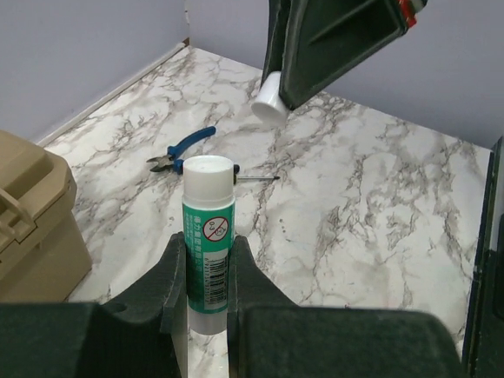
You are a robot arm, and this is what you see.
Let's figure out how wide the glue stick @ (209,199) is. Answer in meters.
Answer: around 0.017 m
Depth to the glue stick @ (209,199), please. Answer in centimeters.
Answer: around 11.4 cm
